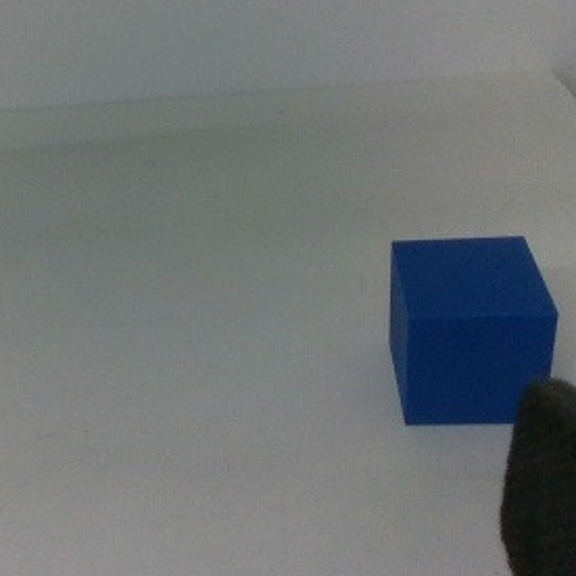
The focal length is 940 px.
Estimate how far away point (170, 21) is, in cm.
61.9
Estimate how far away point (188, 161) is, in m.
0.560
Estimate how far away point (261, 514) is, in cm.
32.1
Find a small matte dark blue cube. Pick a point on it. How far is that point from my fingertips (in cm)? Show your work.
Where the fingertips would meet: at (215, 459), depth: about 11.9 cm
Small matte dark blue cube: at (470, 297), depth: about 33.4 cm
Forward = object depth - fingertip depth = 33.4 - 11.9 = 21.5 cm
Right of the fingertips: about 10.3 cm
Down from the fingertips: about 0.1 cm
Straight-line distance = sqrt(forward^2 + right^2 + down^2) = sqrt(21.5^2 + 10.3^2 + 0.1^2) = 23.8 cm
